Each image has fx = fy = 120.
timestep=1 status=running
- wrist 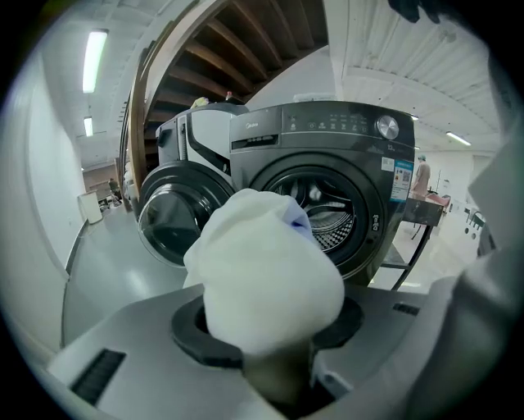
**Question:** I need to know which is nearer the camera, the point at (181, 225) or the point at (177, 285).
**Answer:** The point at (181, 225)

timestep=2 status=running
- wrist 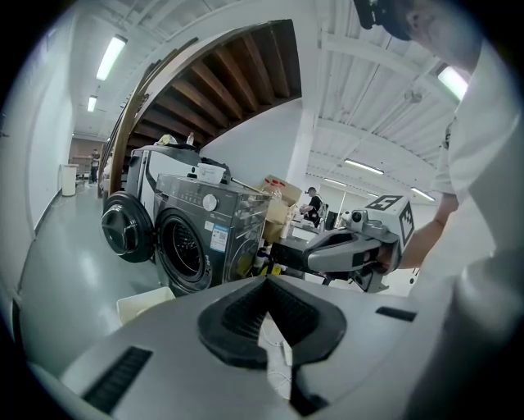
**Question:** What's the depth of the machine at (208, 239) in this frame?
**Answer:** 48.9 cm

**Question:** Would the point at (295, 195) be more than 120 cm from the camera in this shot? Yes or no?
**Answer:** Yes

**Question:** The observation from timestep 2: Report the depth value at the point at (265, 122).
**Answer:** 181.5 cm

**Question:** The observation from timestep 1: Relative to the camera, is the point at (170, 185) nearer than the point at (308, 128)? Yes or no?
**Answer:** No

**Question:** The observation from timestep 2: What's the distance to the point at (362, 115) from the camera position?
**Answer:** 154.4 cm

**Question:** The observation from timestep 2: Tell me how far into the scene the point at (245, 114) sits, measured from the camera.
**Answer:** 178.8 cm

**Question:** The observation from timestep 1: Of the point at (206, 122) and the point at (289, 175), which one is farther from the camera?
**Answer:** The point at (206, 122)

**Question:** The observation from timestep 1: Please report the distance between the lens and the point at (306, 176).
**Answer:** 34.1 cm

